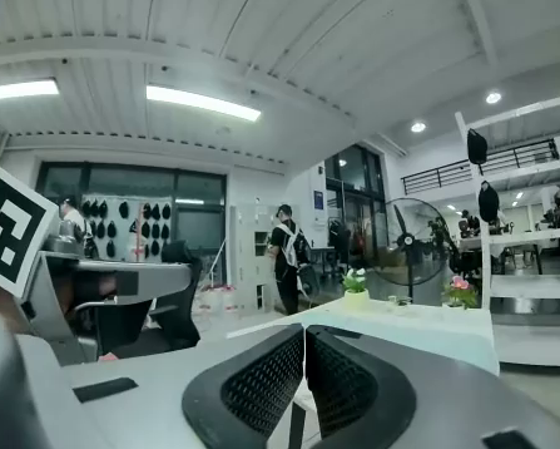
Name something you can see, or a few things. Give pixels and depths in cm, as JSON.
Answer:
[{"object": "towel", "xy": [436, 330], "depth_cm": 41.4}]

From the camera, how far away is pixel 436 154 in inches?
207.16

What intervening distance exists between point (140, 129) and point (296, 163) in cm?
278.2

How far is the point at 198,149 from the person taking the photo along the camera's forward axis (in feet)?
10.27

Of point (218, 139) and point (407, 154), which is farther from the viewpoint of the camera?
point (407, 154)

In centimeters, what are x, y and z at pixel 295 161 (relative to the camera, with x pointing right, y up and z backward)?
(28.9, 129.1, -375.5)

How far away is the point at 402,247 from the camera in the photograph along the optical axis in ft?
4.63

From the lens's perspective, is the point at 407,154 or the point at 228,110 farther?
the point at 407,154

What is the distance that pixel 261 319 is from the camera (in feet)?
8.61

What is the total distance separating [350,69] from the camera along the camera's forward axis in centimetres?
161.5

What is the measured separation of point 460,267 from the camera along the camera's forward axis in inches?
72.67

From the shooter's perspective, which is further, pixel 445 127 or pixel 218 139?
pixel 445 127

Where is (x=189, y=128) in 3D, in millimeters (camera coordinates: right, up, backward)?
(-1385, 1442, -2627)

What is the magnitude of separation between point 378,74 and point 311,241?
324.2cm

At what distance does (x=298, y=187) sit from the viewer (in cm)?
417.5

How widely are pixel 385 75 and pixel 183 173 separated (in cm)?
347.2

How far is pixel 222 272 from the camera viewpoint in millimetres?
3429

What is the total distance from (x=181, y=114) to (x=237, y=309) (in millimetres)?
2880
